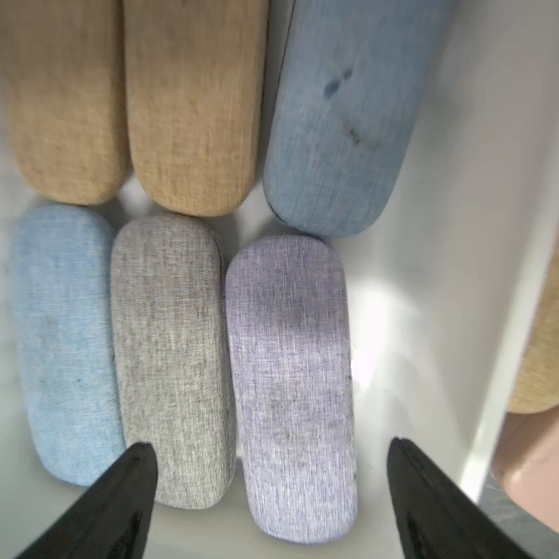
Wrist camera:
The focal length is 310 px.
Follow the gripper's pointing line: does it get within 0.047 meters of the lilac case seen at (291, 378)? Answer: yes
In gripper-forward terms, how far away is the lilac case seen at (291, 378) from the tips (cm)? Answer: 5.3 centimeters
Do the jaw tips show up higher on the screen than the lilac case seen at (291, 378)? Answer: no
